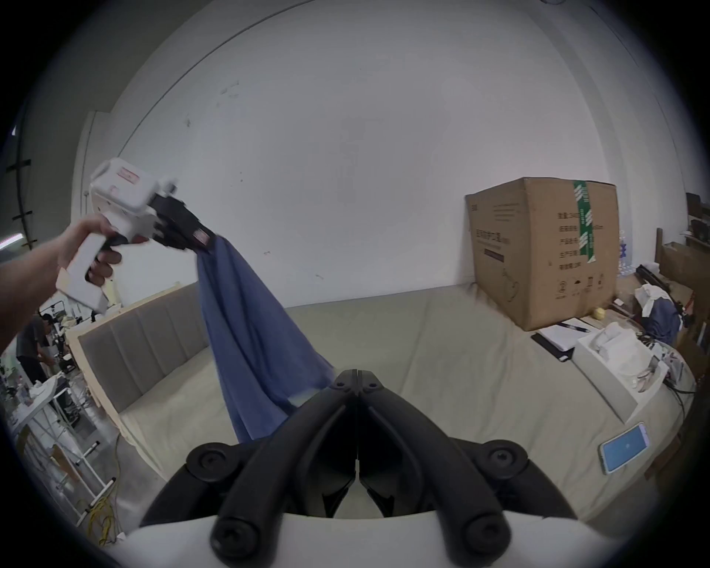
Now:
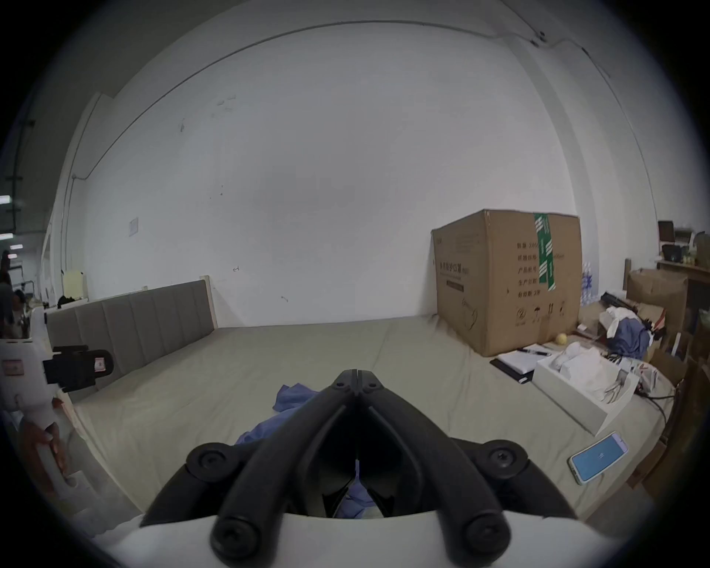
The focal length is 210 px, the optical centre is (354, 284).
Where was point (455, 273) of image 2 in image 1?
[494, 242]
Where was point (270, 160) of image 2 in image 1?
[286, 139]
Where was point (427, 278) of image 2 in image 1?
[463, 246]
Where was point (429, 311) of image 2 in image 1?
[466, 280]
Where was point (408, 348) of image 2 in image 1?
[449, 322]
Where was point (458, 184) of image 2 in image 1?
[488, 146]
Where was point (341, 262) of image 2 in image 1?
[375, 235]
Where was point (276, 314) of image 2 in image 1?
[313, 292]
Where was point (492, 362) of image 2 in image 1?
[533, 336]
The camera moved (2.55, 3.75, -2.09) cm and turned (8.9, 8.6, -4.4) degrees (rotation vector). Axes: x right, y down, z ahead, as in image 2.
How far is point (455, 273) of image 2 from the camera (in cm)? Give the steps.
In image 1: (494, 242)
Lens distortion: too large to triangulate
Depth by eye ≈ 87.8 cm
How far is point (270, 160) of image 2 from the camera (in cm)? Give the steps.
In image 1: (286, 139)
Lens distortion: too large to triangulate
Depth by eye ≈ 115.7 cm
